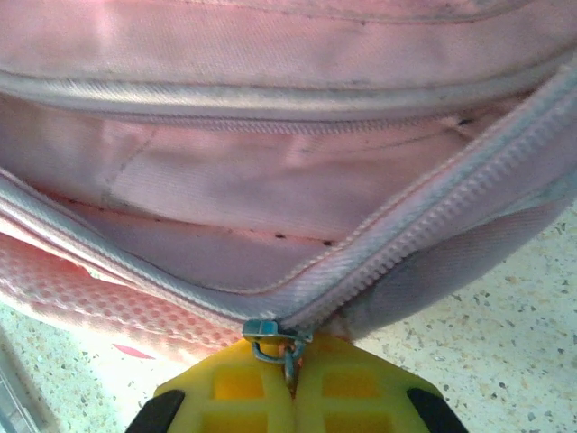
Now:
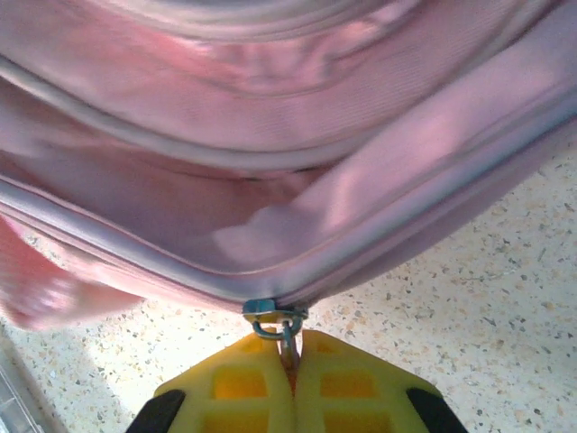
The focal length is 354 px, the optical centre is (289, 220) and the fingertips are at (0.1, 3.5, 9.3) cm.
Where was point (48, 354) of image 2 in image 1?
[36, 339]
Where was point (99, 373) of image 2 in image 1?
[83, 357]
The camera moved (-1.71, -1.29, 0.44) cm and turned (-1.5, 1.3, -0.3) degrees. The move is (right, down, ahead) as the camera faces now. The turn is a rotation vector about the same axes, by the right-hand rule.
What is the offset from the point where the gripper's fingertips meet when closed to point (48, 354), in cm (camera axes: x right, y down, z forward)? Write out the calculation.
Match in image 1: (36, 339)
Lens distortion: small
Corrected for the turn = (36, 339) rotated by (1.5, -1.3, 0.3) degrees = (25, 329)
Disparity in y = 329 - 354 = -25 px
Pixels from centre = 329 - 220 = 109 px
Depth = (focal length · move down - pixels from centre · move ahead) / disparity = (354 · (-1.29) - 109 · 0.44) / (-25) = (-456.66 - 47.96) / (-25) = -504.62 / (-25) = 20.2 cm
Right of the camera ≈ -14.0 cm
Down from the camera ≈ 7.7 cm
Offset = (right, down, depth) - fingertips = (-14.0, 7.7, 20.2) - (0.1, 3.5, 9.3) = (-14.1, 4.2, 10.9) cm
Between the fingers? no
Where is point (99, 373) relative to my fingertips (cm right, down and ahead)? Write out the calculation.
Match in image 1: (83, 357)
Lens distortion: small
Corrected for the turn = (83, 357) rotated by (1.5, -1.3, 0.3) degrees = (73, 347)
Disparity in x = 73 - 99 = -26 px
Pixels from centre = 73 - 289 = -216 px
Depth = (focal length · move right - pixels from centre · move ahead) / disparity = (354 · (-1.71) - (-216) · 0.44) / (-26) = (-605.34 - (-95.04)) / (-26) = -510.3 / (-26) = 19.6 cm
Right of the camera ≈ -10.7 cm
Down from the camera ≈ 8.6 cm
Offset = (right, down, depth) - fingertips = (-10.7, 8.6, 19.6) - (0.1, 3.5, 9.3) = (-10.8, 5.1, 10.3) cm
Between the fingers? no
